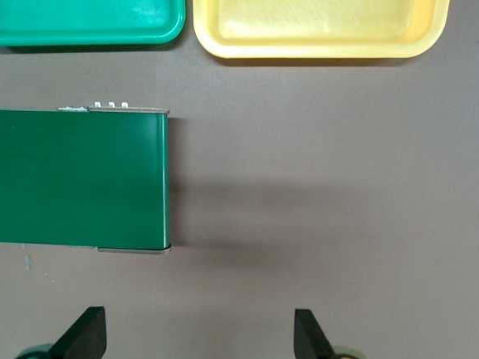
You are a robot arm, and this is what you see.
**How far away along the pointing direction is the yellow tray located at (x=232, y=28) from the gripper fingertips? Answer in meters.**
0.229

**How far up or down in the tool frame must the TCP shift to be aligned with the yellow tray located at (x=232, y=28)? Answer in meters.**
up by 0.232

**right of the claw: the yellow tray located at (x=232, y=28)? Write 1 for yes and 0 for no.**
1

